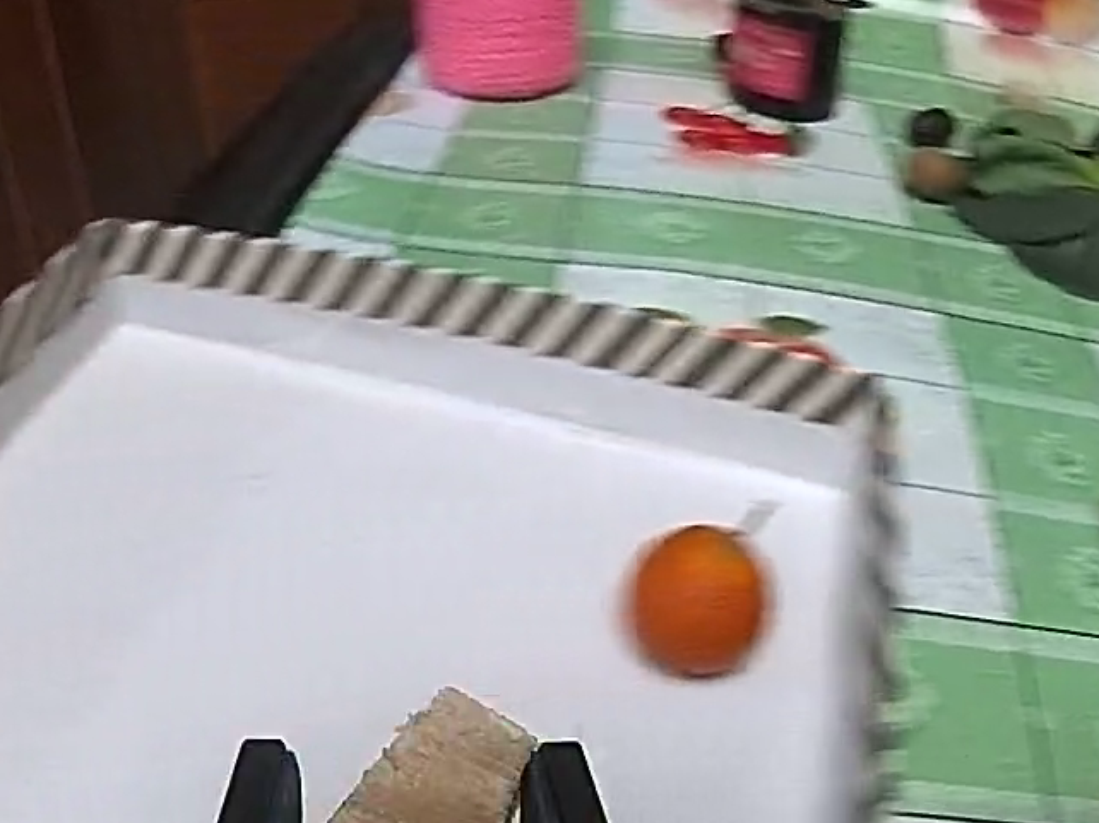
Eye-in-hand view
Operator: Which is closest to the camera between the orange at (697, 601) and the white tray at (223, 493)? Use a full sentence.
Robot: Of the orange at (697, 601) and the white tray at (223, 493), nearest the camera position is the orange.
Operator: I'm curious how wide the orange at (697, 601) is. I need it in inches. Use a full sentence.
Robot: Measured across, the orange at (697, 601) comes to 1.1 in.
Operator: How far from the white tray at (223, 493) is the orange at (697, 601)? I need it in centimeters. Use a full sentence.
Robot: The 3D distance between the orange at (697, 601) and the white tray at (223, 493) comes to 12.0 cm.
